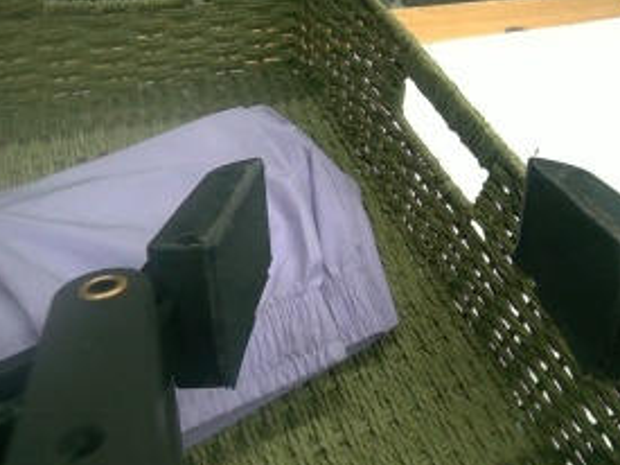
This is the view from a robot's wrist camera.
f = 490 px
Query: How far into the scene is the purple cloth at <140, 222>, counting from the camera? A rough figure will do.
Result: Approx. 243 millimeters
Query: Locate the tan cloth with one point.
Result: No tan cloth in this image
